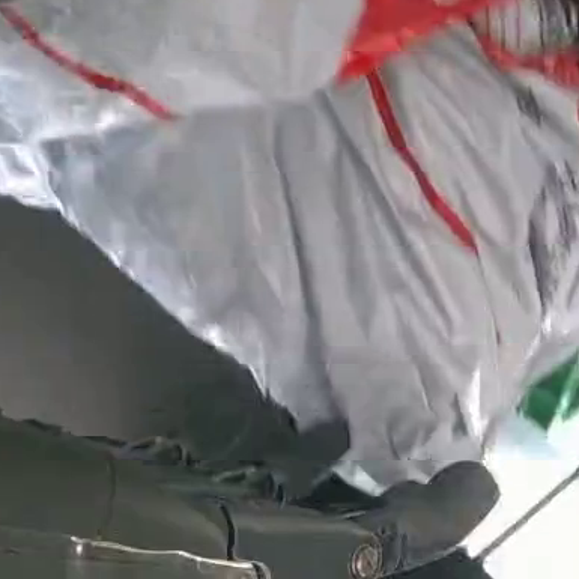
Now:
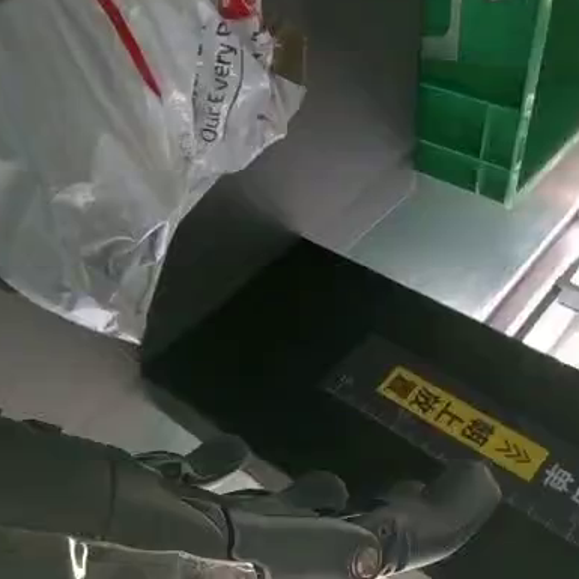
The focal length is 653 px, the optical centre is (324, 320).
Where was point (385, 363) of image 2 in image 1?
out of view
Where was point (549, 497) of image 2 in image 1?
out of view
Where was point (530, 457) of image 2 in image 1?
out of view
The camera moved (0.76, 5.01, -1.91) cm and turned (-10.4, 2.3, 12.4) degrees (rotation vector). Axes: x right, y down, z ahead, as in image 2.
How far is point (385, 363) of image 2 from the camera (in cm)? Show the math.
Same point in image 1: out of view, so can't triangulate
Depth ≈ 35.4 cm
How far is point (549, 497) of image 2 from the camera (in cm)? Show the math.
Same point in image 1: out of view, so can't triangulate
Depth ≈ 29.7 cm
